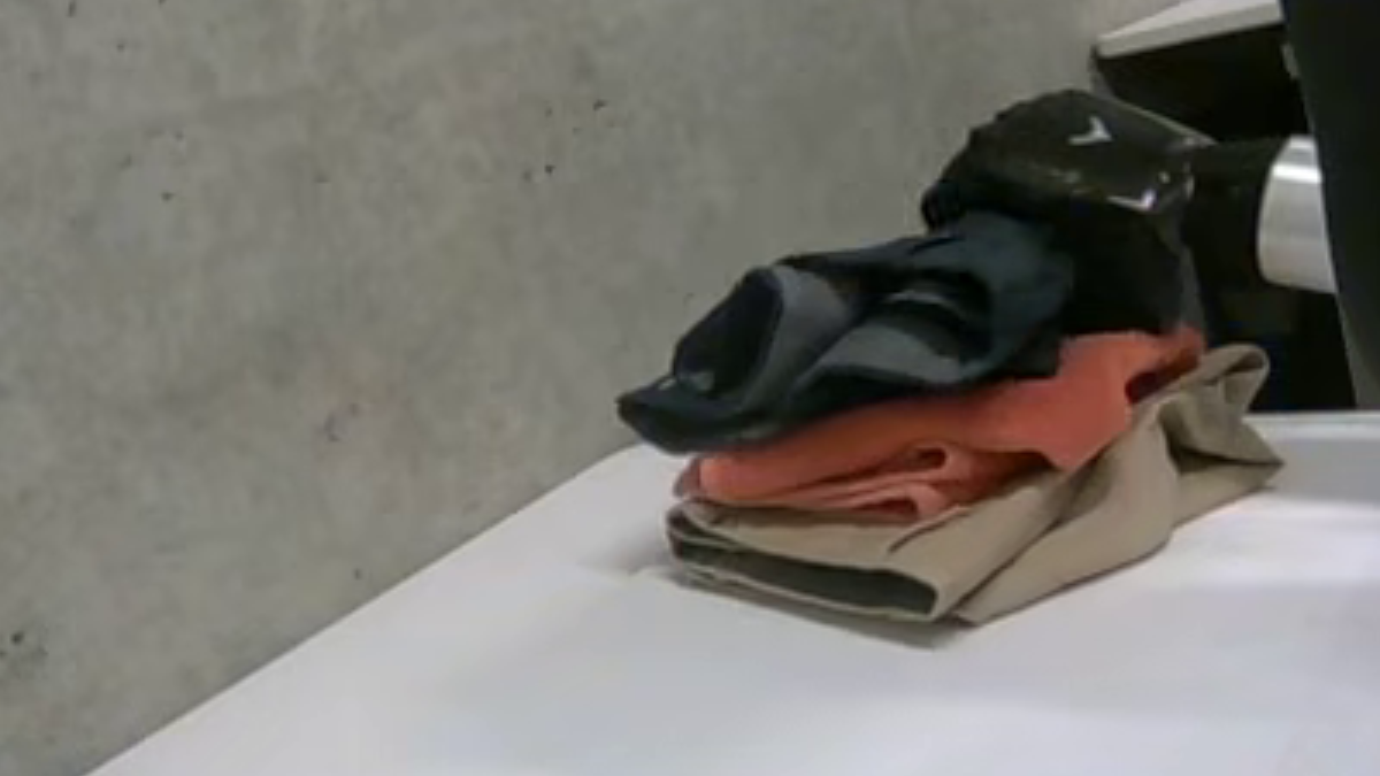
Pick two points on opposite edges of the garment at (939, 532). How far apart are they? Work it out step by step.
True size ≈ 25.2 cm
Opposite edges: (743, 589), (1260, 440)
Apparent size = √((1260 - 743)² + (589 - 440)²) = 538 px
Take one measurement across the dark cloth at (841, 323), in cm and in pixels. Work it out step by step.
True size ≈ 6.8 cm
Opposite edges: (825, 255), (860, 403)
Apparent size = √((860 - 825)² + (403 - 255)²) = 152 px
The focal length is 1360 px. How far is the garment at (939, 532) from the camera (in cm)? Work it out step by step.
Distance = focal length · true size / apparent size = 1360 · 25.2 / 538 = 63.7 cm
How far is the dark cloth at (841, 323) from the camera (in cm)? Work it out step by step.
Distance = focal length · true size / apparent size = 1360 · 6.8 / 152 = 60.8 cm
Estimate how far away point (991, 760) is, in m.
0.468
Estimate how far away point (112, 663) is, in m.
0.682
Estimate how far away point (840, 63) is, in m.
1.264
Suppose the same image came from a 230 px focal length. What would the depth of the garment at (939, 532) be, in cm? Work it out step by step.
Distance = focal length · true size / apparent size = 230 · 25.2 / 538 = 10.8 cm
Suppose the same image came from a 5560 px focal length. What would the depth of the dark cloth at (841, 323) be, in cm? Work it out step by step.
Distance = focal length · true size / apparent size = 5560 · 6.8 / 152 = 248.7 cm
